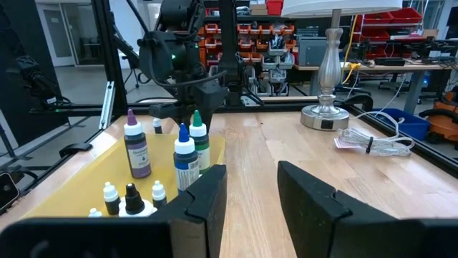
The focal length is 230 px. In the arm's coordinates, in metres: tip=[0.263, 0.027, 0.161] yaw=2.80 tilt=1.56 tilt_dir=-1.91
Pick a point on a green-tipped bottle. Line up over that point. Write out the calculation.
Green-tipped bottle: pixel (197, 128)
Where the gripper would land: below the picture
Error right in the picture ≈ -0.064 m
Error up in the picture ≈ 0.242 m
Picture right, in the arm's axes = (cos(yaw), sin(yaw)) = (cos(2.80), sin(2.80)) = (-0.942, 0.335)
Picture up, in the arm's axes = (-sin(yaw), cos(yaw)) = (-0.335, -0.942)
Move = error right × picture right + error up × picture up = -0.064 × (-0.942, 0.335) + 0.242 × (-0.335, -0.942) = (-0.021, -0.249) m
Target = tip + move = (0.263, 0.027) + (-0.021, -0.249) = (0.242, -0.222) m
Distance to move = √((-0.021)² + (-0.249)²) = 0.250 m
Already lined up (within 0.02 m)? 0.250 ≥ 0.02, so no
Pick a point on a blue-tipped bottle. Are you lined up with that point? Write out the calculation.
Blue-tipped bottle: pixel (184, 155)
Where the gripper would land: below the picture
Error right in the picture ≈ -0.074 m
Error up in the picture ≈ 0.185 m
Picture right, in the arm's axes = (cos(yaw), sin(yaw)) = (cos(2.80), sin(2.80)) = (-0.942, 0.335)
Picture up, in the arm's axes = (-sin(yaw), cos(yaw)) = (-0.335, -0.942)
Move = error right × picture right + error up × picture up = -0.074 × (-0.942, 0.335) + 0.185 × (-0.335, -0.942) = (0.008, -0.199) m
Target = tip + move = (0.263, 0.027) + (0.008, -0.199) = (0.271, -0.172) m
Distance to move = √(0.008² + (-0.199)²) = 0.199 m
Lined up (within 0.02 m)? 0.199 ≥ 0.02, so no
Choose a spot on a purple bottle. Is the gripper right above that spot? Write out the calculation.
Purple bottle: pixel (134, 137)
Where the gripper would land: below the picture
Error right in the picture ≈ -0.169 m
Error up in the picture ≈ 0.249 m
Picture right, in the arm's axes = (cos(yaw), sin(yaw)) = (cos(2.80), sin(2.80)) = (-0.942, 0.335)
Picture up, in the arm's axes = (-sin(yaw), cos(yaw)) = (-0.335, -0.942)
Move = error right × picture right + error up × picture up = -0.169 × (-0.942, 0.335) + 0.249 × (-0.335, -0.942) = (0.076, -0.291) m
Target = tip + move = (0.263, 0.027) + (0.076, -0.291) = (0.339, -0.264) m
Distance to move = √(0.076² + (-0.291)²) = 0.301 m
Lined up (within 0.02 m)? 0.301 ≥ 0.02, so no
